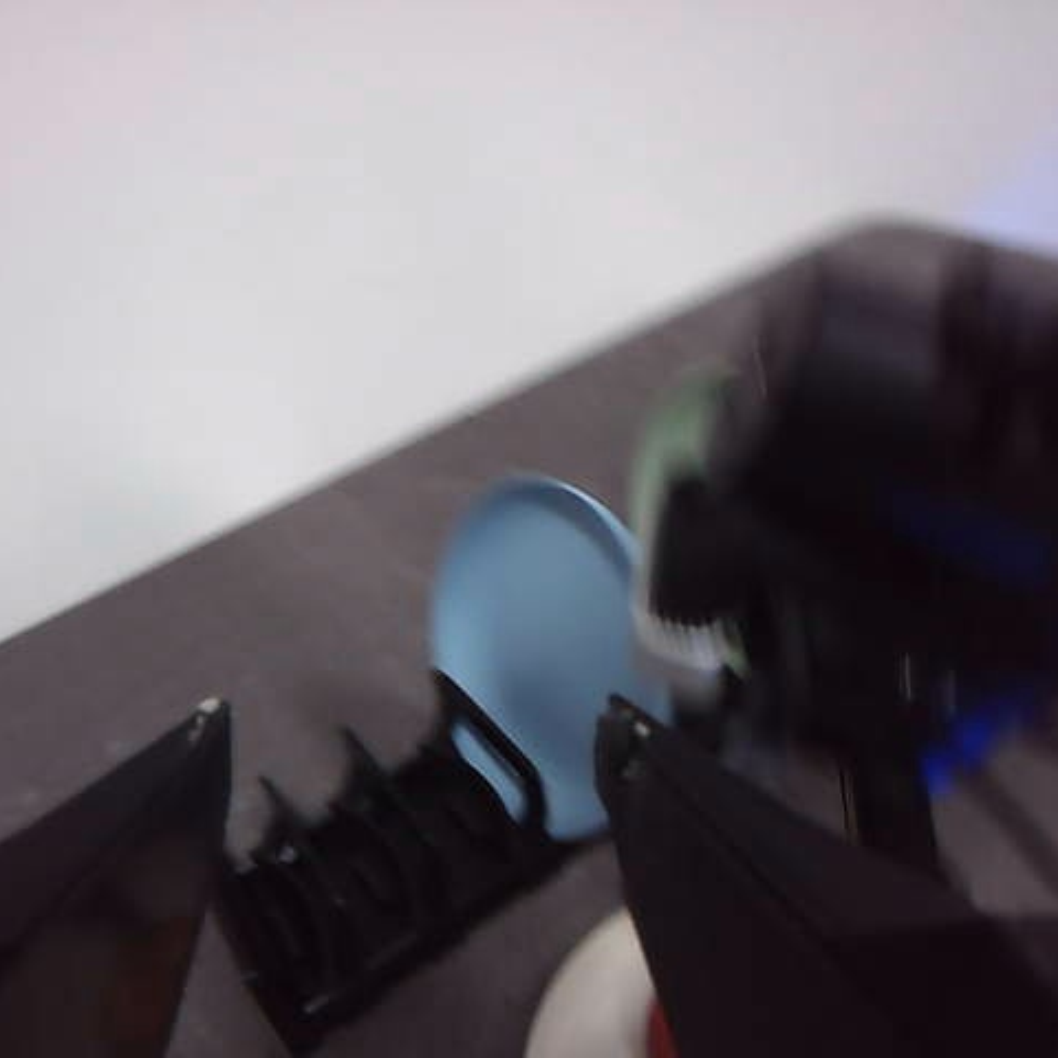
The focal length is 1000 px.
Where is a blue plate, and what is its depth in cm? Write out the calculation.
Position in the image: (543, 640)
Edge pixels: (504, 481), (588, 835)
Size in the image = sqrt((588 - 504)**2 + (835 - 481)**2) = 364 px
Physical size ~ 20.2 cm
Depth = focal length * physical size / size in the image = 1000 * 20.2 / 364 = 55.5 cm
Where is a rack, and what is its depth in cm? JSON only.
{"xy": [380, 847], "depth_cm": 57.4}
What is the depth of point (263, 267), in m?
0.822
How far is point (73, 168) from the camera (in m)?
0.723
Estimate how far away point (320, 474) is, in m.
0.941
